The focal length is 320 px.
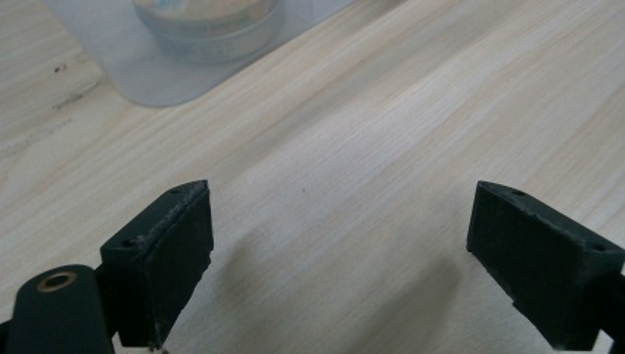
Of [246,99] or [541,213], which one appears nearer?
[541,213]

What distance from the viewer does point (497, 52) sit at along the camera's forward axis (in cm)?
15.1

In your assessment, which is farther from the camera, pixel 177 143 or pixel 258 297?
pixel 177 143

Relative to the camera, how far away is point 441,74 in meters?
0.146

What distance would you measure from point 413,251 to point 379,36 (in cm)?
10.7

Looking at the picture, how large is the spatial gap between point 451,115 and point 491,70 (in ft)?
0.112

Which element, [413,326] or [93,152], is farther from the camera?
[93,152]

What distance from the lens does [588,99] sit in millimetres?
136

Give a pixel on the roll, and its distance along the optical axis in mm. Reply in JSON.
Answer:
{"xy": [205, 25], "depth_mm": 133}

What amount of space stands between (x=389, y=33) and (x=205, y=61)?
0.303 ft

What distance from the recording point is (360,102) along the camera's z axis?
5.54 inches

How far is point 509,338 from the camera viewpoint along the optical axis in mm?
98

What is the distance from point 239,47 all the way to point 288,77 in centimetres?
3.2

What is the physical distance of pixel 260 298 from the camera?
10.7 cm

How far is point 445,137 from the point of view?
0.131 metres

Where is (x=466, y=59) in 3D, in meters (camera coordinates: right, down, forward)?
(0.072, -0.055, 0.149)

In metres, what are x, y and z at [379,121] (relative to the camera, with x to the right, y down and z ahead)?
(0.028, -0.024, 0.136)

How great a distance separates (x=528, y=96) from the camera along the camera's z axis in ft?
0.454
